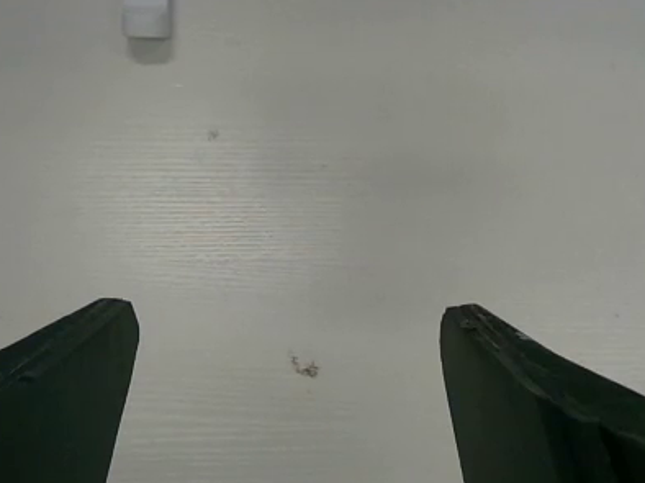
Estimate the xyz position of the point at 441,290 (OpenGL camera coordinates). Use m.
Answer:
(0.074, -0.031, -0.400)

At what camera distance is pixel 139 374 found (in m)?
0.37

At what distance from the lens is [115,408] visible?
136 millimetres

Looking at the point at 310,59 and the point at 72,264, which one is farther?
the point at 310,59

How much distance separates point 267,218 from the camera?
405 mm

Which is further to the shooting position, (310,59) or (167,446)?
(310,59)

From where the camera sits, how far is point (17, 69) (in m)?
0.42

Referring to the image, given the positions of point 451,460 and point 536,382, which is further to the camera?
point 451,460

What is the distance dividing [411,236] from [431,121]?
0.08 meters

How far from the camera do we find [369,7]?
1.472ft

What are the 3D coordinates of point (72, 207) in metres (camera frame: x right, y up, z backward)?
(-0.157, 0.022, -0.397)

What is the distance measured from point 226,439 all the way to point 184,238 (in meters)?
0.12

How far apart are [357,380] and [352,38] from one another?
0.23m

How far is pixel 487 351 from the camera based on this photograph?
0.369ft

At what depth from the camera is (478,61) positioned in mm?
443

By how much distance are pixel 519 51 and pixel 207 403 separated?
315 mm

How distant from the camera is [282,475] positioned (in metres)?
0.36

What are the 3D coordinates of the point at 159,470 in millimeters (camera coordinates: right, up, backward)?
(-93, -130, -361)

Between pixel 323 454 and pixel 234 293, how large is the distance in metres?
0.11

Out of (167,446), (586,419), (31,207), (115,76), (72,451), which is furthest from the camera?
(115,76)

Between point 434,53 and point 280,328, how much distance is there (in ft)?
0.71

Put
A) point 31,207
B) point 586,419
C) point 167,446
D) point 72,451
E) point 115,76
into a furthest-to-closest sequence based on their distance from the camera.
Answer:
point 115,76
point 31,207
point 167,446
point 72,451
point 586,419

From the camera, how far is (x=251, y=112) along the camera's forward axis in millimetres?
422
